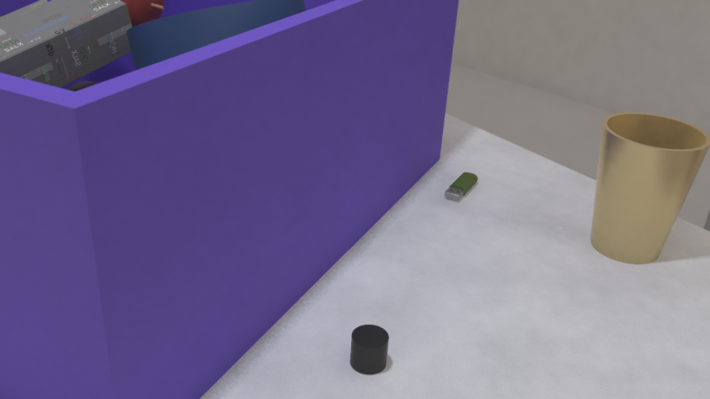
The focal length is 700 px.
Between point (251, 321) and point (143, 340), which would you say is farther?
point (251, 321)

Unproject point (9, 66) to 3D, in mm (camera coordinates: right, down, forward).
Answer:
(-209, -81, 426)

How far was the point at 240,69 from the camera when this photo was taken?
12.28 inches

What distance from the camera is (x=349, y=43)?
0.41m

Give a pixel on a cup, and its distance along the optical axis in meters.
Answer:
(643, 183), 0.455 meters

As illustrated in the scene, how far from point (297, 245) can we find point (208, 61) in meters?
0.15

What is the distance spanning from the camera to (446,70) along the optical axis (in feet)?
1.91

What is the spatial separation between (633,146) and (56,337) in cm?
35.1

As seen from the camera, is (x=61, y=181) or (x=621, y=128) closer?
(x=61, y=181)

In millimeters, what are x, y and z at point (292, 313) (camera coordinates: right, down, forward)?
(-37, 68, 419)

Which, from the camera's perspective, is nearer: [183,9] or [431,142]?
[431,142]

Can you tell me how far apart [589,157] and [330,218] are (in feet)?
8.45

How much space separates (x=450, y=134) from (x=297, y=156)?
0.33m

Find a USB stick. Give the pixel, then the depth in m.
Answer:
(461, 186), 0.564 m

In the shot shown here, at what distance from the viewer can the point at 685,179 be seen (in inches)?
17.85

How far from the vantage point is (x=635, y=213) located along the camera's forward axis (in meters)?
0.47

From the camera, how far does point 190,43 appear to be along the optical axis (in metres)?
0.40

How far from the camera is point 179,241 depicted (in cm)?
30.3

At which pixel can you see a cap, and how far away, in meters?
(369, 349), 0.366 meters

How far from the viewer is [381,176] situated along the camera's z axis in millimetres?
508
